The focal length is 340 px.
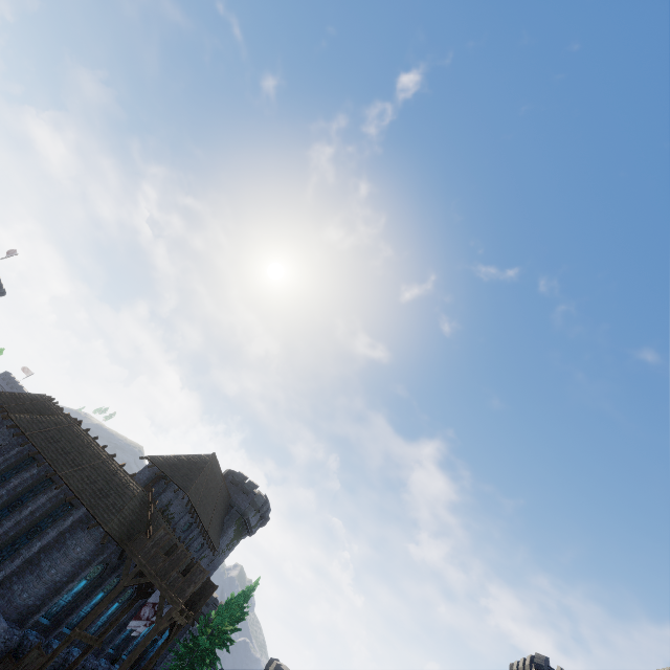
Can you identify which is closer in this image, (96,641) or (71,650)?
(96,641)

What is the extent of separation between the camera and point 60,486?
80.3 ft

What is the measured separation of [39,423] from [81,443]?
440 cm

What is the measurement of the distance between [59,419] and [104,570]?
14.2 meters

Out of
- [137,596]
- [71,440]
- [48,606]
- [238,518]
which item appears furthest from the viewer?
[238,518]

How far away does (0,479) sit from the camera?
25.3 metres

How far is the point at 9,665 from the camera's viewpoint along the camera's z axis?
19.0m

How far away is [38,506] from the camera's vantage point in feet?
77.2

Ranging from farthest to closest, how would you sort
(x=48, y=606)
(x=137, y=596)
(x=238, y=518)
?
1. (x=238, y=518)
2. (x=137, y=596)
3. (x=48, y=606)

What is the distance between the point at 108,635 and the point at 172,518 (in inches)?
358

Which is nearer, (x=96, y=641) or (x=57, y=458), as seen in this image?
(x=96, y=641)

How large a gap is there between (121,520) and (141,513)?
266cm

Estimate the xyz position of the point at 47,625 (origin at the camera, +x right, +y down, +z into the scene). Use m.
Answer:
(-18.86, 19.06, 21.98)

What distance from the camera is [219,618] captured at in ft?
123

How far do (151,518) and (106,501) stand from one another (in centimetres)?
393

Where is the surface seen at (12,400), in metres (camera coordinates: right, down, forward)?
(-33.44, 6.77, 34.69)

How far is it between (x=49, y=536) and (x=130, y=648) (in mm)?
18370

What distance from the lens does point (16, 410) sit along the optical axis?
110 ft

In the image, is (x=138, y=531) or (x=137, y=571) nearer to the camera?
(x=137, y=571)

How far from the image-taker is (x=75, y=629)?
65.8 feet

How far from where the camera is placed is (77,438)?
29406mm

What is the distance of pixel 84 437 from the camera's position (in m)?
29.8

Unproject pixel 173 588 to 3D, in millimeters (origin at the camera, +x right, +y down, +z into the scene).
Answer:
(-10607, 16648, 21969)
